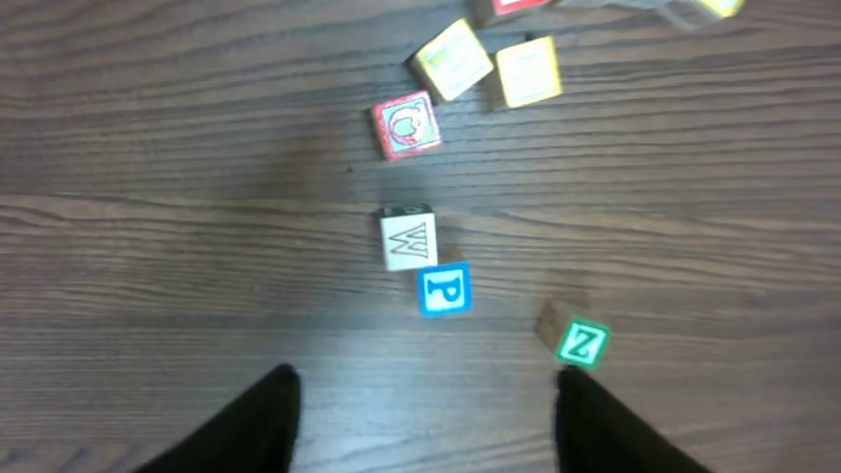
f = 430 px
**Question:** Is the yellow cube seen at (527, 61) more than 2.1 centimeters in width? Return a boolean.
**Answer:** true

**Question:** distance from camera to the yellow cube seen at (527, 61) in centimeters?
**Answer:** I'd say 21.7 centimeters.

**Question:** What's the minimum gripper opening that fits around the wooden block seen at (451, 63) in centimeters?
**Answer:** It measures about 3.4 centimeters.

